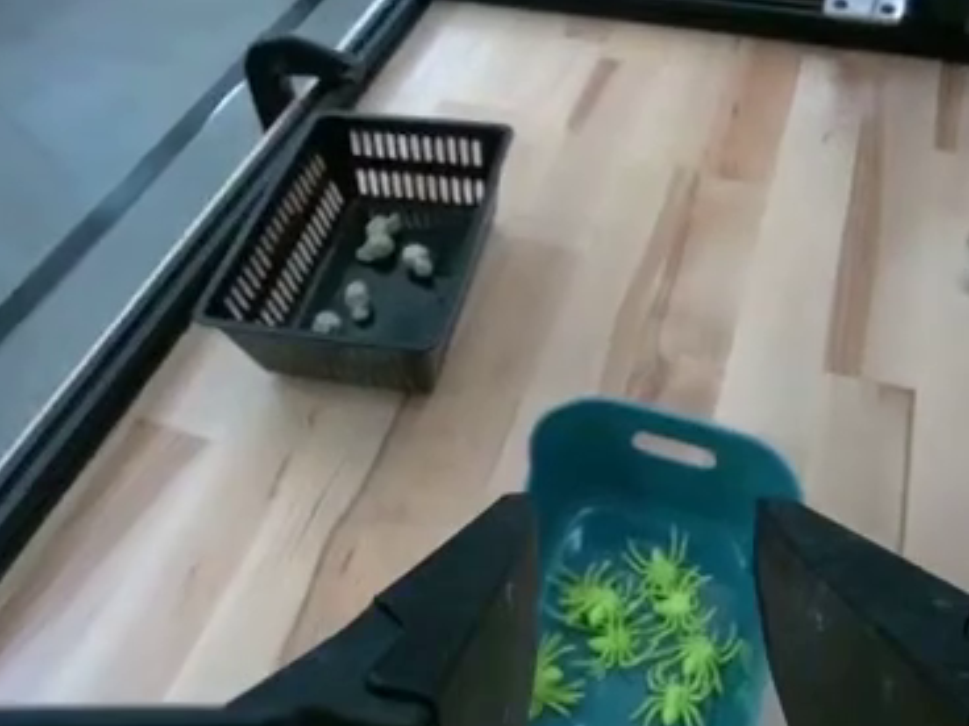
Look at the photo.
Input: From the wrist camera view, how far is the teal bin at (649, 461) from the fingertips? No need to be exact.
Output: The gap between the jaw tips and the teal bin at (649, 461) is about 23cm.
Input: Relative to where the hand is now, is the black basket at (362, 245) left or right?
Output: The side of the gripper that the black basket at (362, 245) is on is the left.
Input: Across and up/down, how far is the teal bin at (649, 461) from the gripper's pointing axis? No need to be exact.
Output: Aligning the claw with the teal bin at (649, 461) in the gripper frame takes 2cm to the right and 9cm down.
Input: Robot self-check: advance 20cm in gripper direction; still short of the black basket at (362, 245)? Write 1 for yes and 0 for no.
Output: 1
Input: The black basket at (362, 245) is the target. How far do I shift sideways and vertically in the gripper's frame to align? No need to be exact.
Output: To line the gripper up with the black basket at (362, 245) in its own frame, it should move 13cm to the left and 3cm down.
